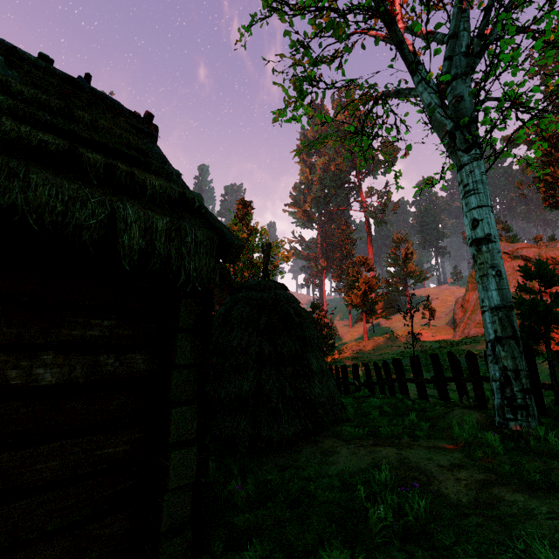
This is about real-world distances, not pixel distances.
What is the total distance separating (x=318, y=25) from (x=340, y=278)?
55.3 meters

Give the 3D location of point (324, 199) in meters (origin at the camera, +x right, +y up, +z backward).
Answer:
(11.64, 20.68, -72.31)

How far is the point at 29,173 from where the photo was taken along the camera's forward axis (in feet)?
7.16

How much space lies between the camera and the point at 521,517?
2.45m

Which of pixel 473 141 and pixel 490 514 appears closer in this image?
pixel 490 514

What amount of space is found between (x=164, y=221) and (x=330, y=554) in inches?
135

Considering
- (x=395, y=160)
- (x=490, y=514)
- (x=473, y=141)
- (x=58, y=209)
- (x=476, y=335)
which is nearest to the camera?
(x=58, y=209)

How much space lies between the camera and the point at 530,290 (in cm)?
750

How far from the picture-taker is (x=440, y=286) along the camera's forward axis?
71375mm

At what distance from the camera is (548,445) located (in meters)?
4.15

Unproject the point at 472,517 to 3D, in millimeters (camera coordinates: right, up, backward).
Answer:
(1748, -2161, -2537)

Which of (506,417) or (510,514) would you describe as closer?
(510,514)

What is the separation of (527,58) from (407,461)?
45.6ft

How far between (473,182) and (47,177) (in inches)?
289

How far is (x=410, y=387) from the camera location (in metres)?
13.9

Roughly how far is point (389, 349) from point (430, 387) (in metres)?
16.6

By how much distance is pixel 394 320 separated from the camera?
5181 cm

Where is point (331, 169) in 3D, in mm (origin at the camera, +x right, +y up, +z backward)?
(12086, 25695, -65000)

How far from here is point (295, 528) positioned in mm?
2867

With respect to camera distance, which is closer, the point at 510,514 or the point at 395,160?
the point at 510,514

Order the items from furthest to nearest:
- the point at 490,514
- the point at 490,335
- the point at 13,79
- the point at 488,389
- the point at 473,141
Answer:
the point at 488,389 → the point at 473,141 → the point at 490,335 → the point at 13,79 → the point at 490,514

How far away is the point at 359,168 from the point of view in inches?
570

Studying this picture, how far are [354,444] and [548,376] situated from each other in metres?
14.9
